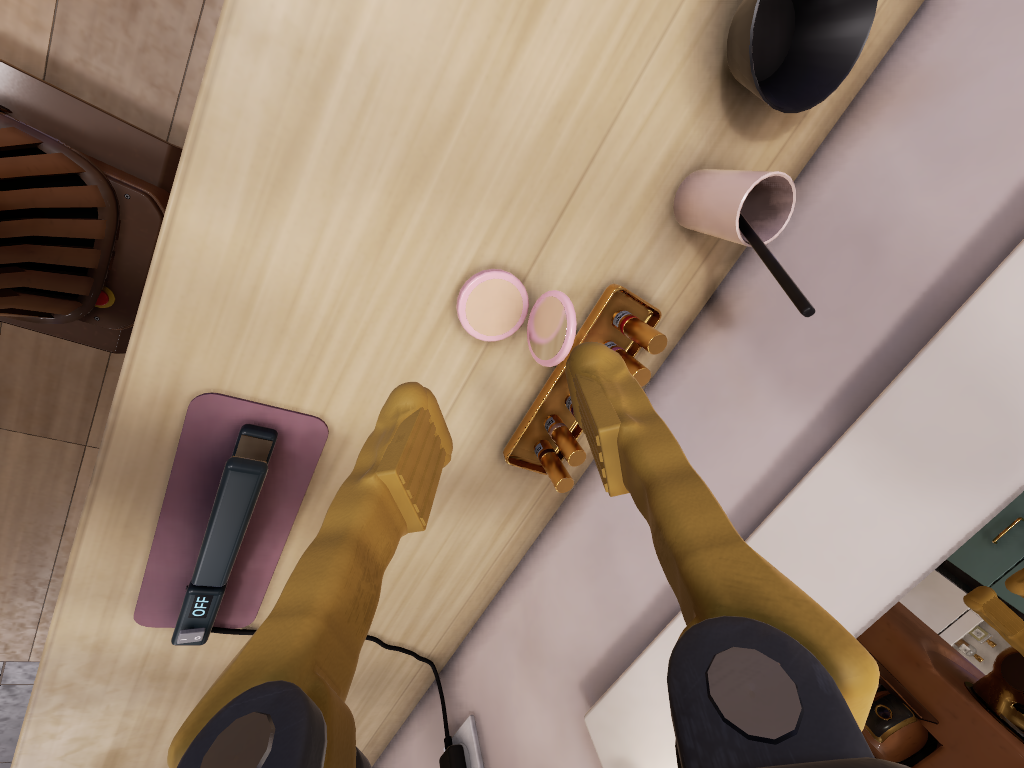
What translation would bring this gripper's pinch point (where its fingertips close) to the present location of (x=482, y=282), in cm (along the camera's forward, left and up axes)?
(25.7, 2.6, 10.1)

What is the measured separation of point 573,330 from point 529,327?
0.213 ft

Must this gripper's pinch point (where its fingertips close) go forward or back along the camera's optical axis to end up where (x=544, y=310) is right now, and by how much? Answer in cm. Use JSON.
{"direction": "forward", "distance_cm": 26.3}

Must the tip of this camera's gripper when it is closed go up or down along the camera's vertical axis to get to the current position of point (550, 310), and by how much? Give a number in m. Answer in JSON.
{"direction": "up", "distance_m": 0.075}

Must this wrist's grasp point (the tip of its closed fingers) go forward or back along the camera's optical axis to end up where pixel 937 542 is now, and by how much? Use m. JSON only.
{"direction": "forward", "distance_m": 0.118}

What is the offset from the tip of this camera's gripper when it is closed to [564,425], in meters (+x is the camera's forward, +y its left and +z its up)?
(0.349, -0.062, -0.041)

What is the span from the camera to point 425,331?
0.412m

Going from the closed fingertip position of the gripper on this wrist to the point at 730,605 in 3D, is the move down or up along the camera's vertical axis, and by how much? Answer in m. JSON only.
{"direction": "down", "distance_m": 0.024}

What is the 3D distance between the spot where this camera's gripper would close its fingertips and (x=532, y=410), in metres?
0.350

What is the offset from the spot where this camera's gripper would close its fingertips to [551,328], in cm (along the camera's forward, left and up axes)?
(25.3, -3.8, 5.8)

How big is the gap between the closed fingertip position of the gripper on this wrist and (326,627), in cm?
7.8

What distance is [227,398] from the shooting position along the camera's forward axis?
0.382m

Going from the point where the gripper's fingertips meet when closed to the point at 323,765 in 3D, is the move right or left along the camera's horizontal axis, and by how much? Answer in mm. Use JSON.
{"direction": "left", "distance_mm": 23}

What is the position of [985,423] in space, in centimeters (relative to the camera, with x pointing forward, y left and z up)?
(25.4, -28.6, -2.4)

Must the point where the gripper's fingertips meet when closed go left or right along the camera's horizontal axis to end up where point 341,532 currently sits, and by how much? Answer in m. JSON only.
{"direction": "left", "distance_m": 0.035}

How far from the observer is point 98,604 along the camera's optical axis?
0.448 meters

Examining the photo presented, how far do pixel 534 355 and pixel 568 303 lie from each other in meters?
0.066

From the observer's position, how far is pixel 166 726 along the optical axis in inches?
22.34

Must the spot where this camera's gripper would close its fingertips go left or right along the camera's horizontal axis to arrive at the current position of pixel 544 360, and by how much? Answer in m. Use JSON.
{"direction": "right", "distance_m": 0.033}

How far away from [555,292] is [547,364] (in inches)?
2.62
